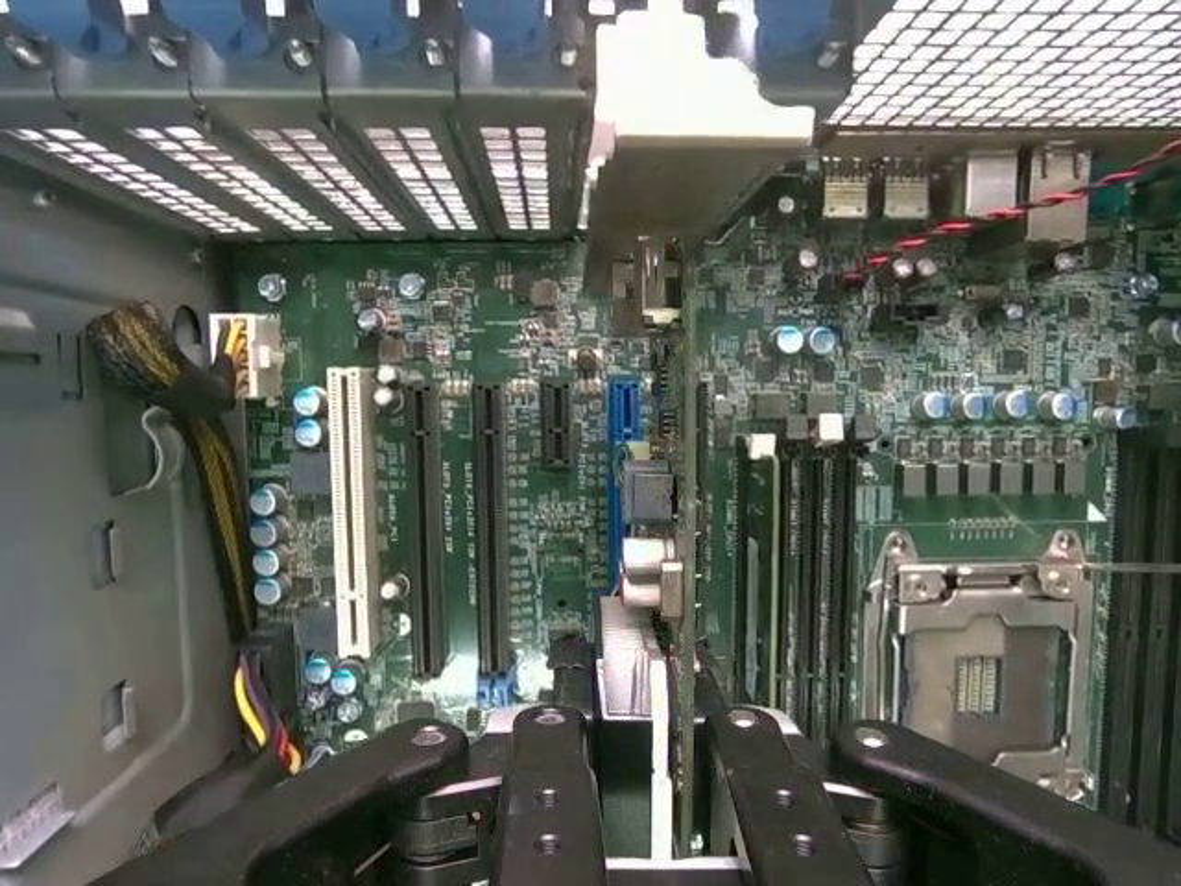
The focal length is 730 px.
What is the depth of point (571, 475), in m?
0.226
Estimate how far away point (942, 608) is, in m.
0.228
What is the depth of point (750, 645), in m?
0.231
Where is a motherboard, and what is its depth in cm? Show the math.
Pixel: (908, 416)
Edges: (248, 443), (1115, 495)
Size in pixels = √((1115 − 248)² + (495 − 443)²) = 869 px
Actual size ≈ 27.6 cm
Depth = focal length × actual size / size in pixels = 730 × 27.6 / 869 = 23.2 cm
